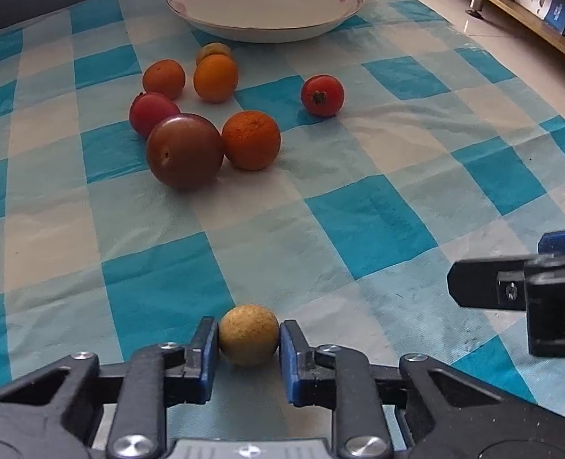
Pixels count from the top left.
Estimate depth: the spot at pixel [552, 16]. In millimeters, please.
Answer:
907 millimeters
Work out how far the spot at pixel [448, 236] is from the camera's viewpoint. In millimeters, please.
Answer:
207 millimeters
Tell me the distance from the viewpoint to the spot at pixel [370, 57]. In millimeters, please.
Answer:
312 millimeters
